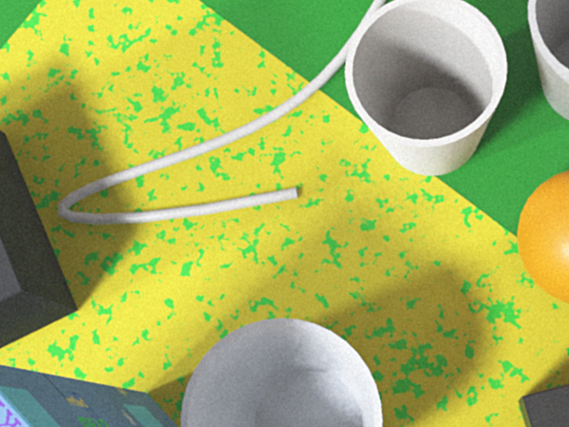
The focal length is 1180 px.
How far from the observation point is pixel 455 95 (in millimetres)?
610

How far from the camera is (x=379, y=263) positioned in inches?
23.75

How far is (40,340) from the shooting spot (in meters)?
0.62

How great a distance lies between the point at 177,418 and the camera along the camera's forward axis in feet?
1.98

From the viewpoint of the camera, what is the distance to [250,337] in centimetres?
52.0

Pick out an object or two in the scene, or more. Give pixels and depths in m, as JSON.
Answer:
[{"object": "cup", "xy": [427, 79], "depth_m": 0.604}]

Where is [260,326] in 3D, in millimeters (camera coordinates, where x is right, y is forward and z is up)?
(-10, 511, -49)

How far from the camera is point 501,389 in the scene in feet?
1.91

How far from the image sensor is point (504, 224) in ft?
1.96

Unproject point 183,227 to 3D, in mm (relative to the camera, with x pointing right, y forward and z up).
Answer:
(-53, 623, -7)

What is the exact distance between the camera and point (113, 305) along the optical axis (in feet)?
2.04
